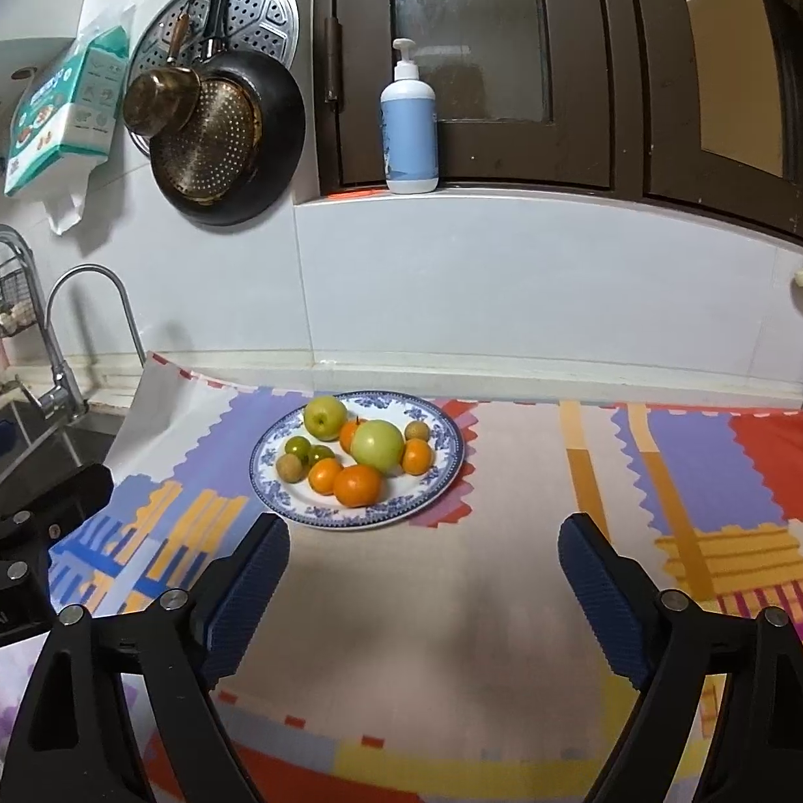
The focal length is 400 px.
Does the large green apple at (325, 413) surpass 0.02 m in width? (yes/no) Yes.
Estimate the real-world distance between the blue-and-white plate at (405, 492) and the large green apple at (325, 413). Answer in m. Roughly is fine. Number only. 0.13
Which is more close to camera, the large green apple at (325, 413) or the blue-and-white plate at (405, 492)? blue-and-white plate
